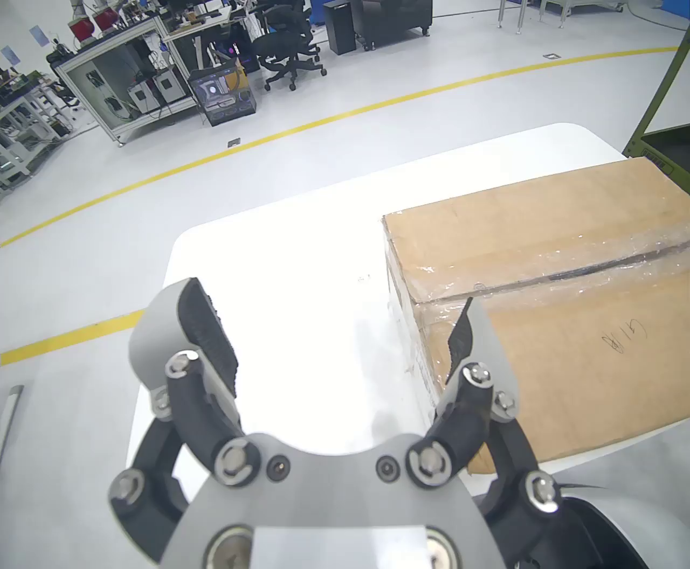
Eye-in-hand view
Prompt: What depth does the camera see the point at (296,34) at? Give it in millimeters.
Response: It's 2454 mm away.

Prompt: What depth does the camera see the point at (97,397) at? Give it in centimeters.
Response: 111.4 cm from the camera.

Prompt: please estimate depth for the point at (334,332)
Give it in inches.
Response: Approximately 15.8 in.

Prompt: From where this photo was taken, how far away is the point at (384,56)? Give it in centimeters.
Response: Estimated at 268.4 cm.

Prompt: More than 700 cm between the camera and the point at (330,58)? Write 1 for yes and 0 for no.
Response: 0

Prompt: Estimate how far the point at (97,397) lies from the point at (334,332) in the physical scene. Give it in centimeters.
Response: roughly 137.8 cm

